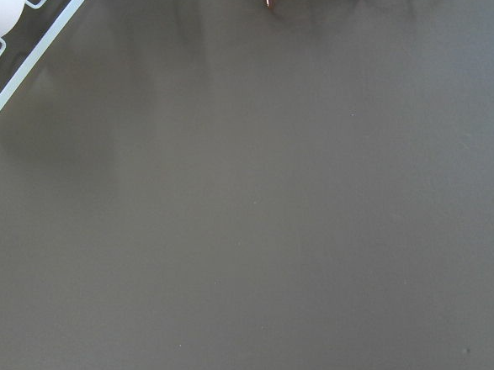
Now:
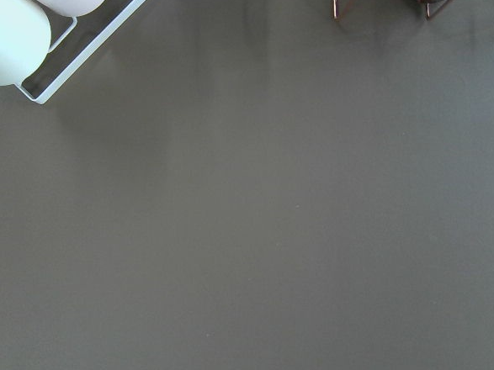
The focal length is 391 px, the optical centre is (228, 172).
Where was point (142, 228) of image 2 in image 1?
[100, 245]
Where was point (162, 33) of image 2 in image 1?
[95, 44]
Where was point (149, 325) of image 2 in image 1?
[119, 343]
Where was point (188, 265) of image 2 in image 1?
[152, 276]
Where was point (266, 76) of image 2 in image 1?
[206, 74]
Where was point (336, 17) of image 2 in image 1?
[269, 5]
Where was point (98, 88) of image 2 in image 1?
[37, 109]
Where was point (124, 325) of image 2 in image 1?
[94, 346]
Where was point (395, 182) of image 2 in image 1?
[349, 165]
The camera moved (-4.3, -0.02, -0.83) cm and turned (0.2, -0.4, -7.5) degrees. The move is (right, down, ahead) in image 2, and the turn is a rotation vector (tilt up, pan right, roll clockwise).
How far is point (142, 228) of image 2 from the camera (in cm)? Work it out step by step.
Same point in image 1: (100, 245)
Lens distortion: small
Corrected for the turn = (100, 245) rotated by (-0.2, 0.4, 7.5) degrees = (94, 229)
Shift in x = 94 − 142 = -48 px
Pixels from centre = 94 − 228 = -134 px
Depth = (focal length × move right − pixels from centre × move ahead) / shift = (391 × (-4.3) − (-134) × (-0.83)) / (-48) = (-1681.3 − 111.22) / (-48) = -1792.52 / (-48) = 37.3 cm
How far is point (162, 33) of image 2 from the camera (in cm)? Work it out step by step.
Same point in image 1: (95, 44)
Lens distortion: small
Corrected for the turn = (95, 44) rotated by (-0.2, 0.4, 7.5) degrees = (116, 30)
Shift in x = 116 − 162 = -46 px
Pixels from centre = 116 − 228 = -112 px
Depth = (focal length × move right − pixels from centre × move ahead) / shift = (391 × (-4.3) − (-112) × (-0.83)) / (-46) = (-1681.3 − 92.96) / (-46) = -1774.26 / (-46) = 38.6 cm
